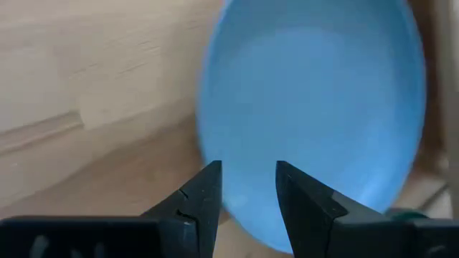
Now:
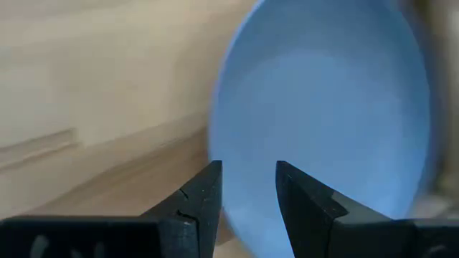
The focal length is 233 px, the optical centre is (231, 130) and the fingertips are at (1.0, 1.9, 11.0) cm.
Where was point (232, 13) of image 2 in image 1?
out of view
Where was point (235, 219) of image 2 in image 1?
[233, 205]
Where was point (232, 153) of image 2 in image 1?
[224, 138]
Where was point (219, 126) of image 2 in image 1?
[208, 110]
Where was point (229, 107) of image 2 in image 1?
[218, 91]
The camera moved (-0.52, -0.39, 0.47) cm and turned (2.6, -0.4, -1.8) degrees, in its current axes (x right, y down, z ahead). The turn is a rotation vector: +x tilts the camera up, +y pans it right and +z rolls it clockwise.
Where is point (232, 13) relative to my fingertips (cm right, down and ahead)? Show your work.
In image 1: out of view, so can't triangulate
Depth ≈ 14.9 cm
Right of the camera = (x − centre x) × depth ÷ focal length = (232 − 231) × 14.9 ÷ 233 = 0.1 cm
Down from the camera = (y − centre y) × depth ÷ focal length = (13 − 130) × 14.9 ÷ 233 = -7.5 cm
From the fingertips = (right, down, depth) − fingertips = (0.1, -7.5, 14.9) − (1.0, 1.9, 11.0) = (-0.9, -9.4, 3.9) cm
Between the fingers? no
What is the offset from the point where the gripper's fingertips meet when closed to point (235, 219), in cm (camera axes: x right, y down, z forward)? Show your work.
In image 1: (233, 205)
Lens distortion: small
With the camera's turn undone = (233, 205) rotated by (-2.6, 0.4, 1.8) degrees = (232, 217)
Shift in x = 232 − 235 = -3 px, too small to triangulate
Depth ≈ 14.0 cm
Right of the camera = (x − centre x) × depth ÷ focal length = (235 − 231) × 14.0 ÷ 233 = 0.2 cm
Down from the camera = (y − centre y) × depth ÷ focal length = (219 − 130) × 14.0 ÷ 233 = 5.3 cm
From the fingertips = (right, down, depth) − fingertips = (0.2, 5.3, 14.0) − (1.0, 1.9, 11.0) = (-0.8, 3.4, 3.0) cm
Between the fingers? no
